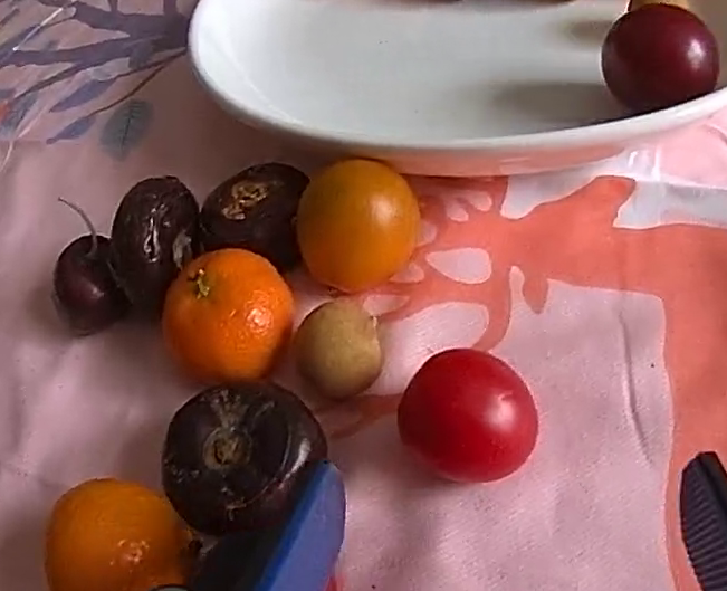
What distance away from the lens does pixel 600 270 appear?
193 millimetres

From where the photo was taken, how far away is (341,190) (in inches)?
7.55

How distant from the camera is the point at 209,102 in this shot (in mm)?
290

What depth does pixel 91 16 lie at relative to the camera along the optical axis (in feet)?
1.297

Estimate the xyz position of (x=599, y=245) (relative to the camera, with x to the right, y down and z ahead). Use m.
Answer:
(0.071, -0.015, 0.199)

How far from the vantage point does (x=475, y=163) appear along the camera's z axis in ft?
0.631

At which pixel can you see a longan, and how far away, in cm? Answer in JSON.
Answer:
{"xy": [338, 349], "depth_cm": 17.4}

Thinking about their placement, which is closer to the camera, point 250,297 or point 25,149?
point 250,297

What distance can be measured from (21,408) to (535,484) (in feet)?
0.540

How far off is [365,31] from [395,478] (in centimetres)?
20.3

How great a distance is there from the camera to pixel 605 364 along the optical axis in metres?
0.173

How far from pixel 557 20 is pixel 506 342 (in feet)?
0.534

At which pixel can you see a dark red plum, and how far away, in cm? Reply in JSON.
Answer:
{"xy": [659, 56], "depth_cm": 19.9}

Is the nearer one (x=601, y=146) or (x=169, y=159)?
(x=601, y=146)

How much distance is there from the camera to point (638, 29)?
8.08 inches

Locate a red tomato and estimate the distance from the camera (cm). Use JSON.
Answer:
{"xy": [467, 413], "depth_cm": 14.9}

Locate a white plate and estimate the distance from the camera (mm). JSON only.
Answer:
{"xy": [303, 78], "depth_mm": 273}

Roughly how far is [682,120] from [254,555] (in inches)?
6.40

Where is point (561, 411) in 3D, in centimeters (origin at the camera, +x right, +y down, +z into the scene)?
(5.0, 3.0, 16.8)

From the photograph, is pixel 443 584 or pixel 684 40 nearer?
pixel 443 584

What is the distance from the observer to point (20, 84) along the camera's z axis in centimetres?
35.8
